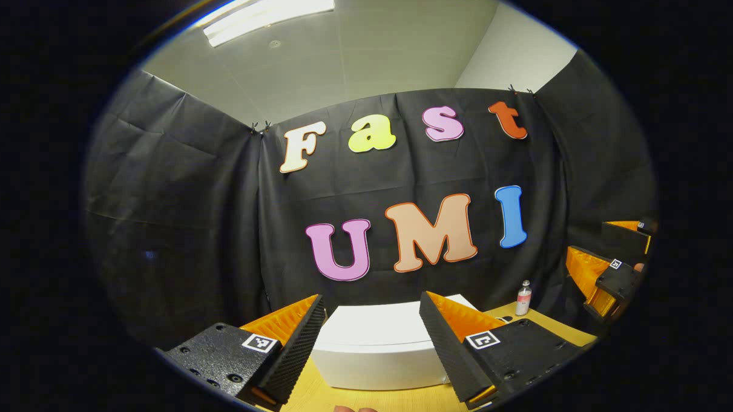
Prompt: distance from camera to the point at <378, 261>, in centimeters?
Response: 76.2 cm

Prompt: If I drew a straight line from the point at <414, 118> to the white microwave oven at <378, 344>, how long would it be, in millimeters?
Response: 1018 mm

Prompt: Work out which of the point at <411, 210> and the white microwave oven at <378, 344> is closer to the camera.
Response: the white microwave oven at <378, 344>

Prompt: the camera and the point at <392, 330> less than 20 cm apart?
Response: no

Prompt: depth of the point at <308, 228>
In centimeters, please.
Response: 85.5 cm

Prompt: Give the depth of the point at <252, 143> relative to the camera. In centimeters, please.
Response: 97.1 cm

